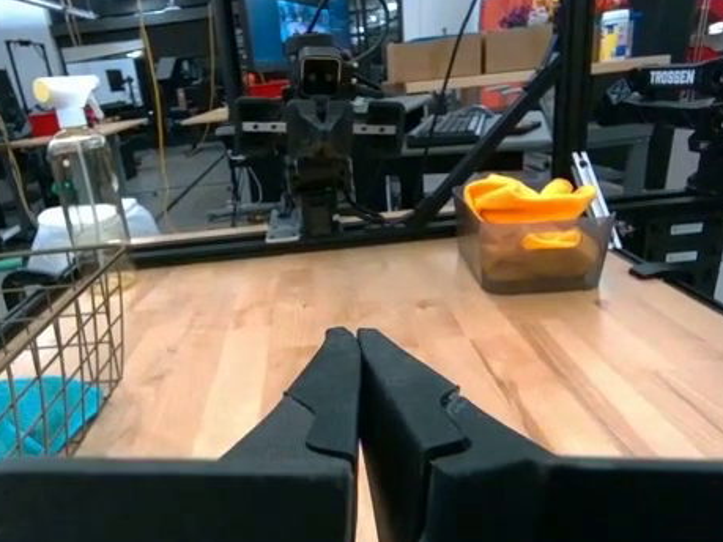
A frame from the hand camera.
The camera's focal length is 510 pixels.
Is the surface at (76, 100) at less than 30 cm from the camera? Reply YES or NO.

NO

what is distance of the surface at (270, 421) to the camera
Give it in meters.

About 0.067 m.

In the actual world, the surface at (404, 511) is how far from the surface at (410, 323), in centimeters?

Estimated: 44.7 cm.

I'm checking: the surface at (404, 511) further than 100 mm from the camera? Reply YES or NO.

NO

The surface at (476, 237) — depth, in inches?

22.8 in.

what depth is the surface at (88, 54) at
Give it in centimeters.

466.2 cm from the camera.

